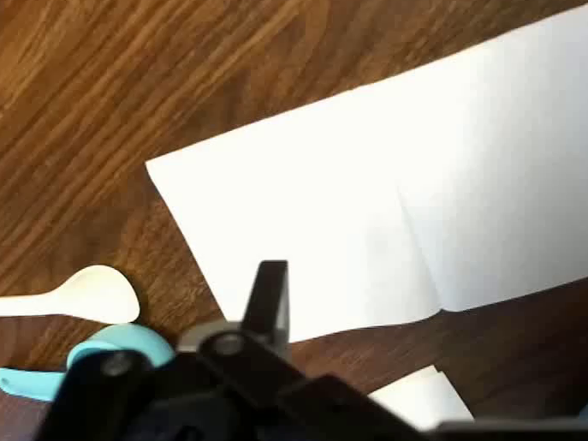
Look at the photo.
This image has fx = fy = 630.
Question: Work out how far the spot at pixel (346, 149) is from the camera's viewpoint.
a. 2559 mm
b. 290 mm
c. 600 mm
d. 1239 mm
Answer: b

Question: Work out how far the spot at pixel (204, 103) is from the camera's viewpoint.
a. 650 mm
b. 1419 mm
c. 3094 mm
d. 298 mm
Answer: d

Question: Work out how far the spot at pixel (246, 119) is from the camera's viewpoint.
a. 1036 mm
b. 554 mm
c. 296 mm
d. 159 mm
Answer: c

Question: Work out how far the spot at pixel (106, 113) is from the camera's viewpoint.
a. 314 mm
b. 571 mm
c. 95 mm
d. 173 mm
Answer: a

